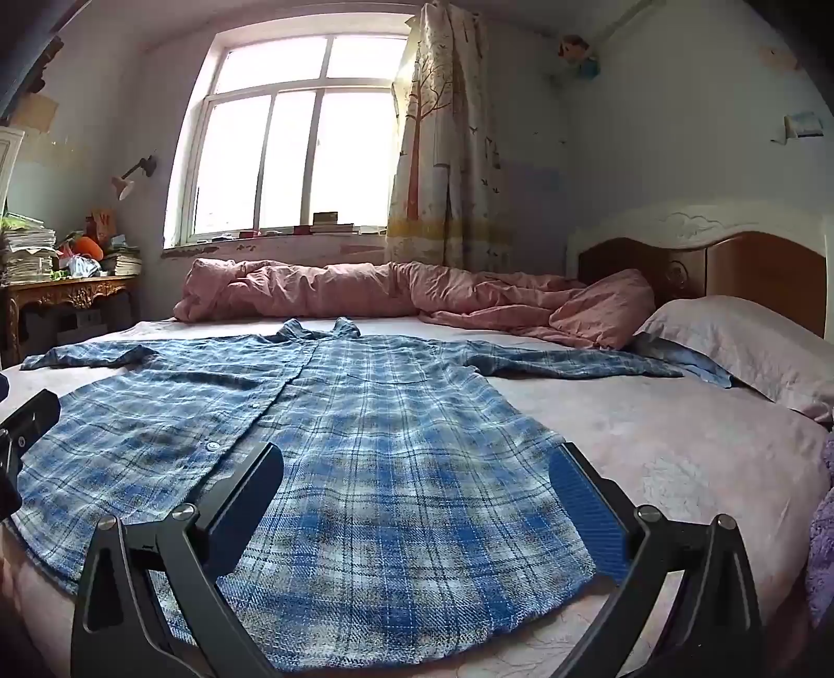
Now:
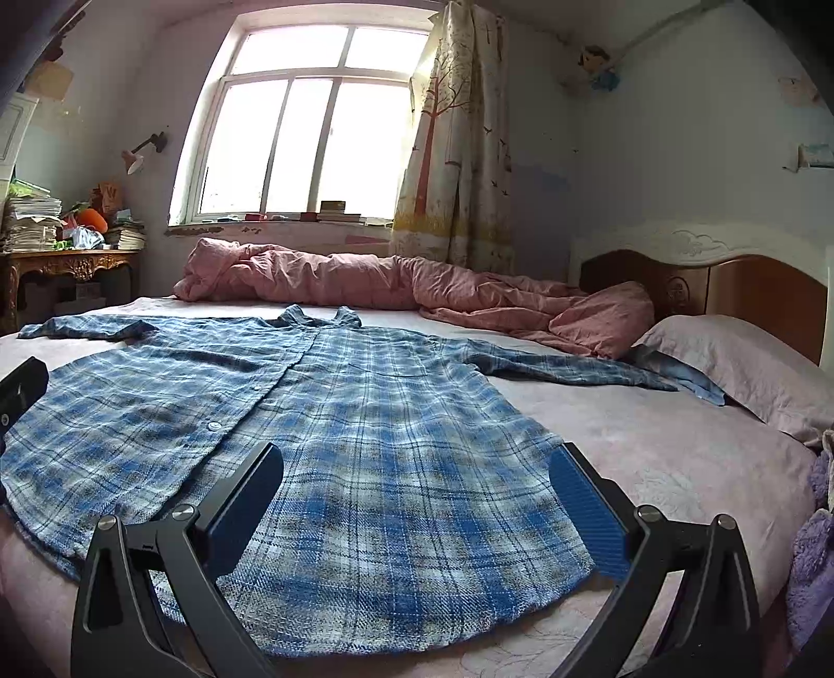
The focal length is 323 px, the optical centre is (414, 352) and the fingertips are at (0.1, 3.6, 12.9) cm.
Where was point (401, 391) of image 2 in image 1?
[400, 398]
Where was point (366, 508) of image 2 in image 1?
[361, 520]
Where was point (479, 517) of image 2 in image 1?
[477, 524]
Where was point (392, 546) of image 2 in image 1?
[387, 559]
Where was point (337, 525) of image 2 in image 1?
[332, 540]
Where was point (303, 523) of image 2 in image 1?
[298, 539]
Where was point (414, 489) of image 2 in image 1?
[410, 499]
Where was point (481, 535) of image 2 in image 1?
[479, 542]
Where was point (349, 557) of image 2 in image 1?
[343, 571]
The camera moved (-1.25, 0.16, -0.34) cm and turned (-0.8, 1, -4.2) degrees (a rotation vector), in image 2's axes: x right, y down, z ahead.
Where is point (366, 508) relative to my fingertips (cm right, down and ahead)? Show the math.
In image 1: (361, 520)
Lens distortion: too large to triangulate
Estimated depth ≈ 16.8 cm
Right of the camera ≈ -2.8 cm
Down from the camera ≈ 8.9 cm
Offset = (right, down, depth) − fingertips = (-2.8, 8.9, 16.8) − (0.1, 3.6, 12.9) = (-2.9, 5.3, 3.9) cm
Between the fingers? no
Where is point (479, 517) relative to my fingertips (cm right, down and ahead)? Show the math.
In image 1: (477, 524)
Lens distortion: too large to triangulate
Estimated depth ≈ 17.1 cm
Right of the camera ≈ 3.9 cm
Down from the camera ≈ 9.8 cm
Offset = (right, down, depth) − fingertips = (3.9, 9.8, 17.1) − (0.1, 3.6, 12.9) = (3.8, 6.2, 4.2) cm
Between the fingers? no
